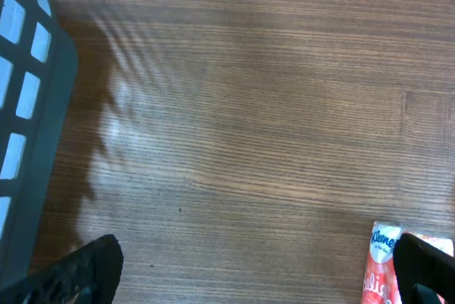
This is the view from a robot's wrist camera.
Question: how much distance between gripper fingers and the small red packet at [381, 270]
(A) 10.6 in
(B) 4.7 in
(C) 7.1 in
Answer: (B) 4.7 in

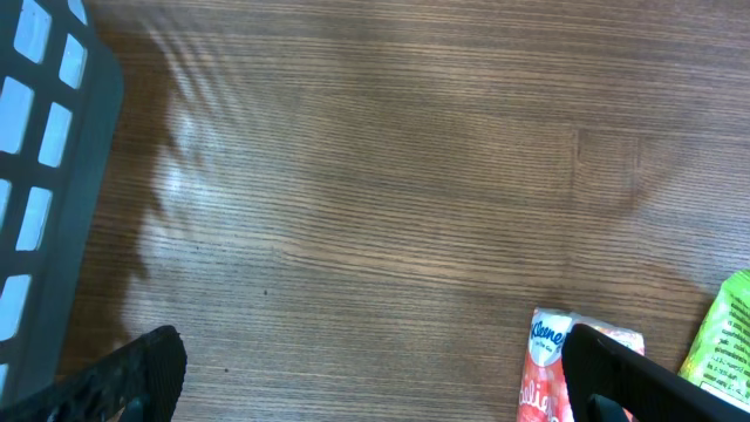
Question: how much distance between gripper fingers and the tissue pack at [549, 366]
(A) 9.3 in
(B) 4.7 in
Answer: (B) 4.7 in

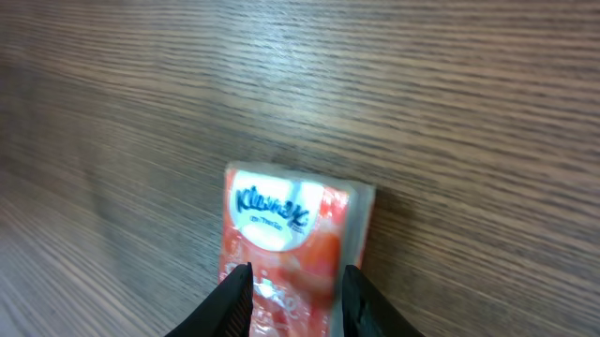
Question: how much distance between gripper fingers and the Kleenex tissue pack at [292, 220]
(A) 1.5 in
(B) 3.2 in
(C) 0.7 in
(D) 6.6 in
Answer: (C) 0.7 in

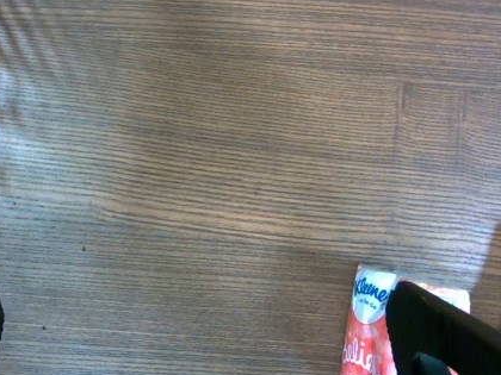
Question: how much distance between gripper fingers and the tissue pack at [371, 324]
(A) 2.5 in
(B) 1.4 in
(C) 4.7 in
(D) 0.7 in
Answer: (C) 4.7 in

